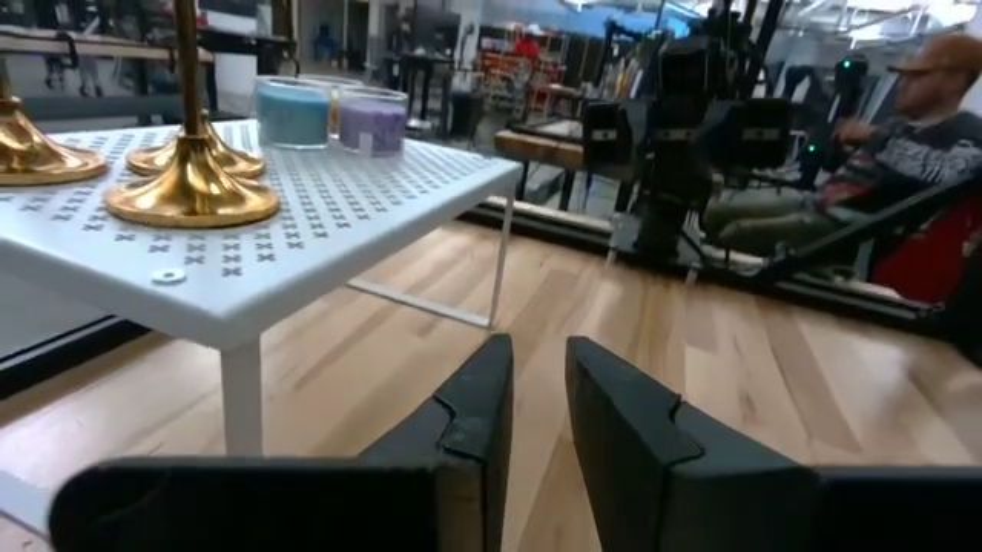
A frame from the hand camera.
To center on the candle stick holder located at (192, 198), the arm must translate left.
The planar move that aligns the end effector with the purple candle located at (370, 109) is 4.0 in to the left and 2.0 in up.
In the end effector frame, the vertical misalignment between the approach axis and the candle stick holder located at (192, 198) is 0.7 in up.
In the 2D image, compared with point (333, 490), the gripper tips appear higher.
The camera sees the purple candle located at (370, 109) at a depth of 14.4 in.
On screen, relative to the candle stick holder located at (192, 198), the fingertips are lower.
